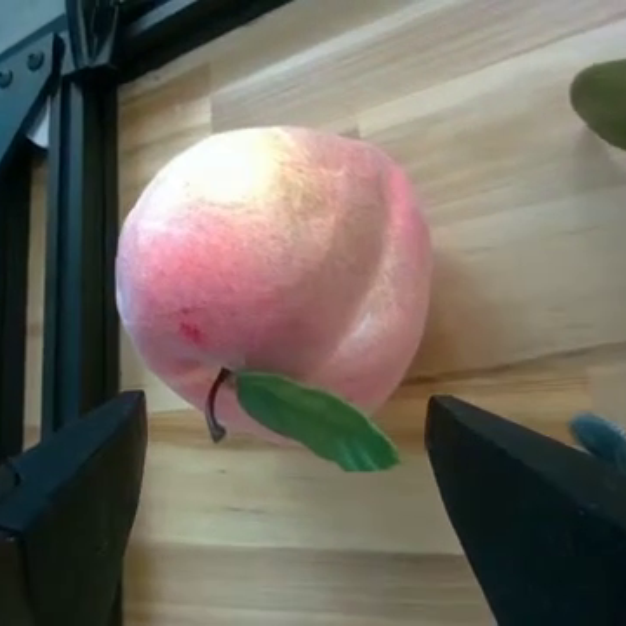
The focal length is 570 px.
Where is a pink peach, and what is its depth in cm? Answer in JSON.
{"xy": [275, 279], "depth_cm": 11.0}
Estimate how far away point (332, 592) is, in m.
0.157
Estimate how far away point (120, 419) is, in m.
0.092
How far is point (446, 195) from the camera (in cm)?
16.0
